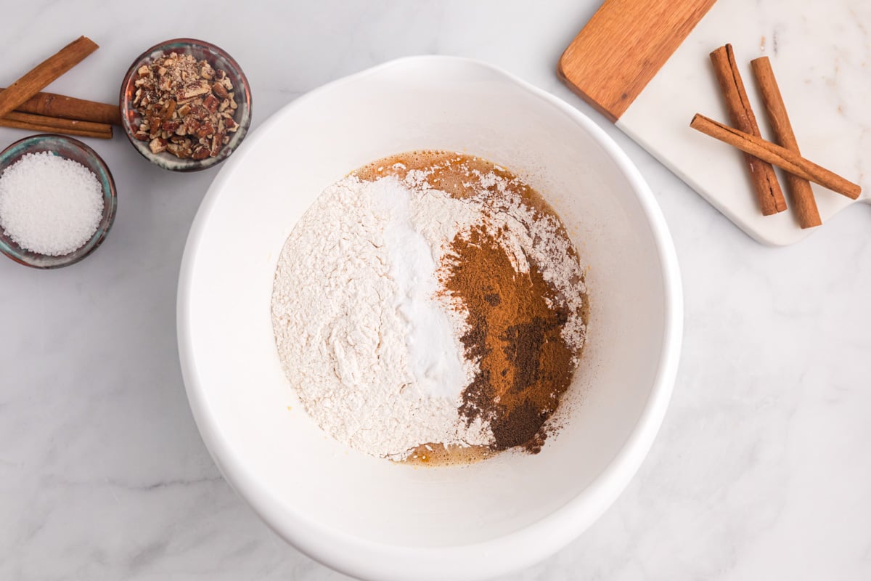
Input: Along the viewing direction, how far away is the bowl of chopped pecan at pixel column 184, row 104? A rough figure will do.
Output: 13 in
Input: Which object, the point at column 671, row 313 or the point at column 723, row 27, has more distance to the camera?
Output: the point at column 723, row 27
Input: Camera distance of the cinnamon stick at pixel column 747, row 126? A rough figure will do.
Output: 14 in
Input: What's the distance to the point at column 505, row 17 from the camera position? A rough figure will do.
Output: 14 in
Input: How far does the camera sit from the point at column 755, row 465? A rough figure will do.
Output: 14 in
